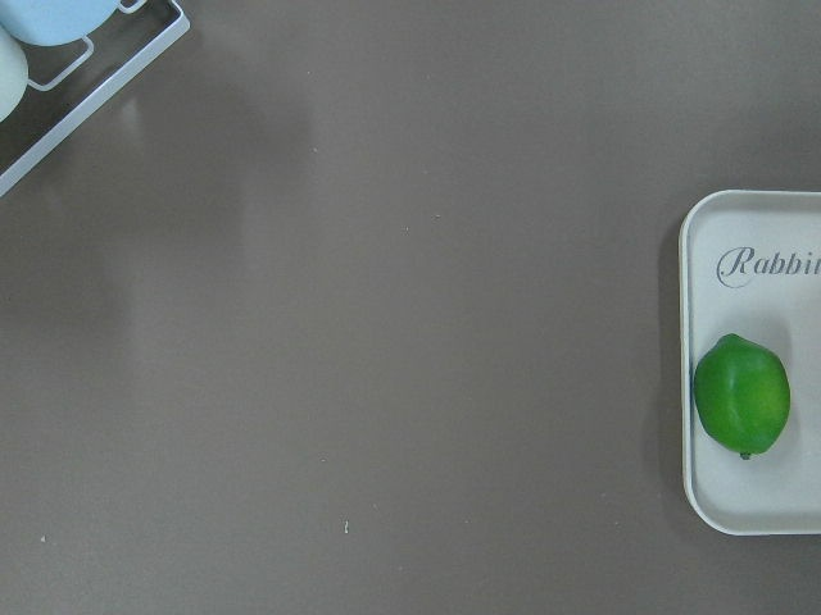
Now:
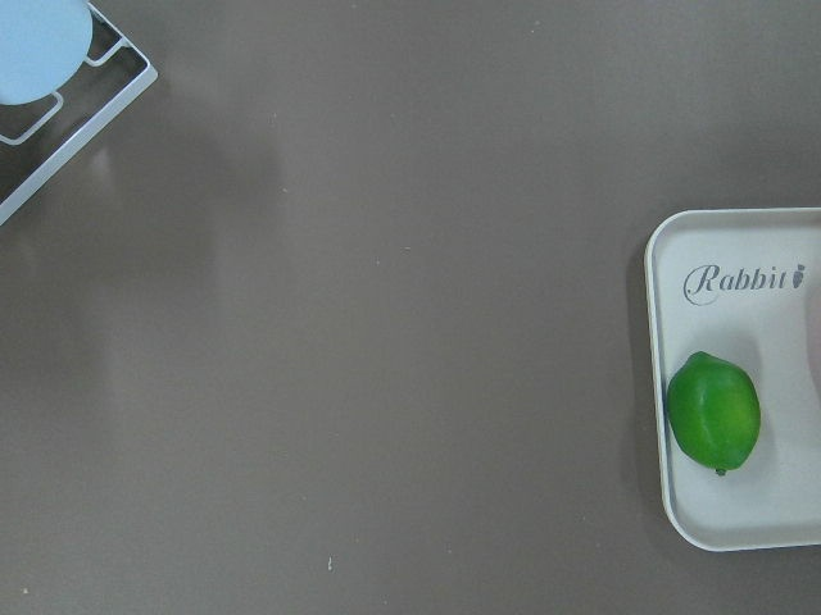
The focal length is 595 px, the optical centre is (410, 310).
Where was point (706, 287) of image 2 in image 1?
[739, 270]
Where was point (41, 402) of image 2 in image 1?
[63, 354]
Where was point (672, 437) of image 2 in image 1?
[697, 420]
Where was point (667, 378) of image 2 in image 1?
[696, 359]
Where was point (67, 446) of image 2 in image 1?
[88, 398]
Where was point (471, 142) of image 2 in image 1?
[508, 109]
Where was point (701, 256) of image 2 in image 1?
[736, 238]
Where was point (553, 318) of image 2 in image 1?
[583, 293]
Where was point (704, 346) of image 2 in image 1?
[735, 329]
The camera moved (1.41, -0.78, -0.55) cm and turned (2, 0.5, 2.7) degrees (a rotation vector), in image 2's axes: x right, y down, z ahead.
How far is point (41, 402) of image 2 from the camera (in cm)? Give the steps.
Same point in image 1: (63, 354)
Lens distortion: small
With the camera's turn undone = (63, 354) rotated by (-2, -0.5, -2.7) degrees = (58, 392)
Disparity in x = 58 − 41 = 17 px
Pixels from centre = 58 − 410 = -352 px
Depth = (focal length × move right − pixels from centre × move ahead) / disparity = (595 × 1.41 − (-352) × (-0.55)) / 17 = (838.95 − 193.6) / 17 = 645.35 / 17 = 38.0 cm
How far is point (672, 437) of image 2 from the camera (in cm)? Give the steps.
Same point in image 1: (697, 420)
Lens distortion: small
With the camera's turn undone = (697, 420) rotated by (-2, -0.5, -2.7) degrees = (698, 428)
Disparity in x = 698 − 672 = 26 px
Pixels from centre = 698 − 410 = 288 px
Depth = (focal length × move right − pixels from centre × move ahead) / disparity = (595 × 1.41 − 288 × (-0.55)) / 26 = (838.95 − (-158.4)) / 26 = 997.35 / 26 = 38.4 cm
